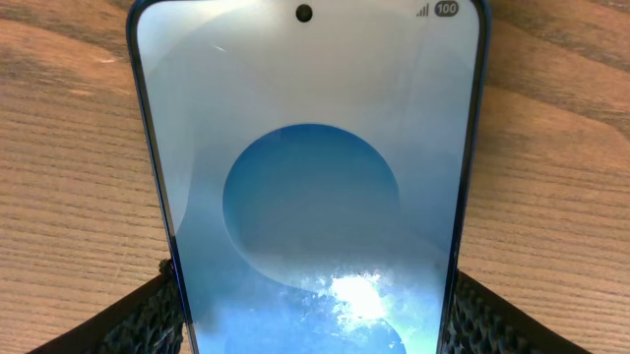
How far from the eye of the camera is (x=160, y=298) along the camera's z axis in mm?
83

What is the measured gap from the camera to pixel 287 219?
79mm

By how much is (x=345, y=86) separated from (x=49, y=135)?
3.64 inches

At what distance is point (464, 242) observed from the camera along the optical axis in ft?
0.364

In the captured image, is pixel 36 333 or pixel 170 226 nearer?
pixel 170 226

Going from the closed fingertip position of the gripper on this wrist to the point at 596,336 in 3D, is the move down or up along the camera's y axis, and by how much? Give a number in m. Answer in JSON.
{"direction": "down", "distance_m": 0.030}

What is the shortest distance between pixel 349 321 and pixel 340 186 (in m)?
0.040

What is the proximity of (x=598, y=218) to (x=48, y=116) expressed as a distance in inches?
7.10

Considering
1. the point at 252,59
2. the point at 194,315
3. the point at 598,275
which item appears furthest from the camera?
the point at 598,275

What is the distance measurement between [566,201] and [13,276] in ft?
0.638

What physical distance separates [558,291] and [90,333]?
14.6cm

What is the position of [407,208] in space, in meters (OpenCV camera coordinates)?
(0.022, 0.008, 0.078)

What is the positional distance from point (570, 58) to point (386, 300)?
0.087m

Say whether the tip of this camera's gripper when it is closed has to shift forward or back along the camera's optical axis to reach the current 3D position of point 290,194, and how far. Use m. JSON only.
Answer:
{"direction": "back", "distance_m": 0.018}

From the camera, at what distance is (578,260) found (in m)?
0.114

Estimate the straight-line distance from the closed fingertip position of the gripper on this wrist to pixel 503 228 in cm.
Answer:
6.8

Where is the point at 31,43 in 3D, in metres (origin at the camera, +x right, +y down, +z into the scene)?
(-0.079, -0.037, 0.088)

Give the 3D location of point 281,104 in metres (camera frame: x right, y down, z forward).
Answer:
(-0.008, -0.016, 0.070)

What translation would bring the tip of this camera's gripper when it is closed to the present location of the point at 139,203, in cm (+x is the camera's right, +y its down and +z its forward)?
(-5.8, -2.5, 0.9)

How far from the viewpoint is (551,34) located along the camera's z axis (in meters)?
0.089

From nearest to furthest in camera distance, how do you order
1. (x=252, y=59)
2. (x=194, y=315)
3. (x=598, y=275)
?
1. (x=252, y=59)
2. (x=194, y=315)
3. (x=598, y=275)

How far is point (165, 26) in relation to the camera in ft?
0.213

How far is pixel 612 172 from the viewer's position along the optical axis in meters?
0.103

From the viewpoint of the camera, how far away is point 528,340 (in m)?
0.061

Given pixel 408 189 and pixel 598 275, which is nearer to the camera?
pixel 408 189

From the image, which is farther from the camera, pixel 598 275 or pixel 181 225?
pixel 598 275

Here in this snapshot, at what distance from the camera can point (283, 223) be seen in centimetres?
7.9
